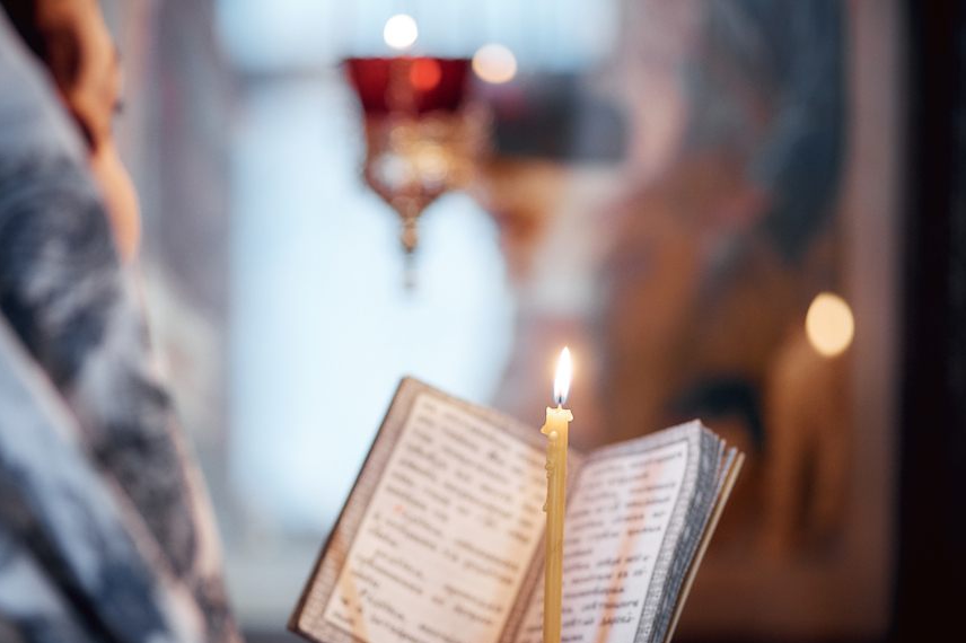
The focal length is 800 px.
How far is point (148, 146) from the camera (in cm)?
74.7
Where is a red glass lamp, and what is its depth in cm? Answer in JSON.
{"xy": [415, 133], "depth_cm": 67.7}
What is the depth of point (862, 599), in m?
0.722
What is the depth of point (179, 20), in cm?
74.5
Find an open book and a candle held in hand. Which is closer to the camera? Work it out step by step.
Open book: pixel (485, 547), depth: about 36.2 cm
Candle held in hand: pixel (554, 523), depth: about 26.9 cm
Compare the depths: 26.9 < 36.2
Closer to the camera: candle held in hand
